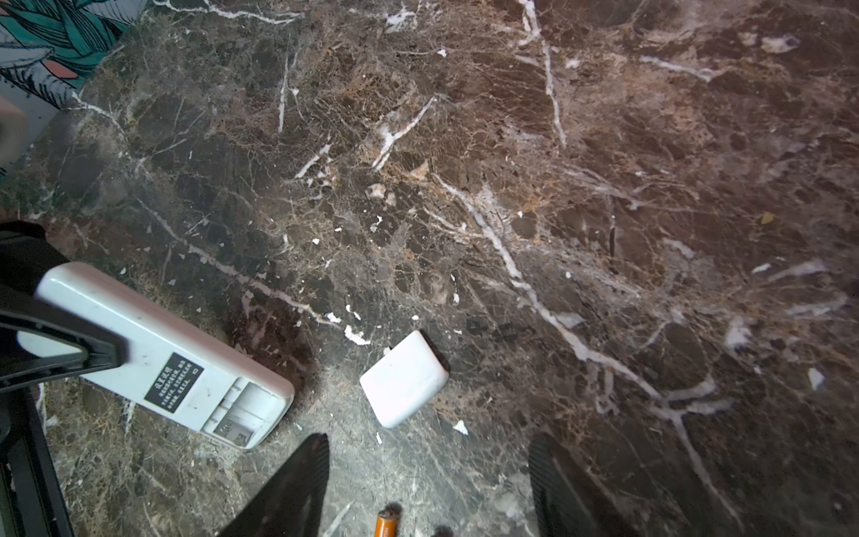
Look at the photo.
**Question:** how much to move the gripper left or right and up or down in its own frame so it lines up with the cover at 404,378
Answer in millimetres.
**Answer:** 11 mm to the left and 44 mm down

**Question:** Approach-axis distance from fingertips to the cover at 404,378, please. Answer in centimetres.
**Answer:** approximately 7.5 cm

